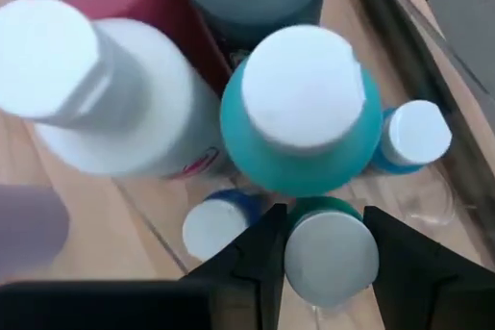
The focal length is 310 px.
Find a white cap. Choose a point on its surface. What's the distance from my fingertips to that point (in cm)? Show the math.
Where the fingertips would meet: pixel (325, 219), depth ≈ 10.9 cm
White cap: pixel (331, 246), depth ≈ 8.3 cm
Ahead = object depth − fingertip depth = 8.3 − 10.9 = -2.6 cm
Right of the fingertips ≈ -0.1 cm
Down from the fingertips ≈ 0.3 cm
Distance = √(ahead² + right² + down²) = √((-2.6)² + (-0.1)² + 0.3²) = 2.6 cm
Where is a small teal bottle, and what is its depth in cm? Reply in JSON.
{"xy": [301, 102], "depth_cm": 6.2}
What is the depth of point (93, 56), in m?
0.065
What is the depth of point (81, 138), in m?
0.083
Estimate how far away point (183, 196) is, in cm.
22.9
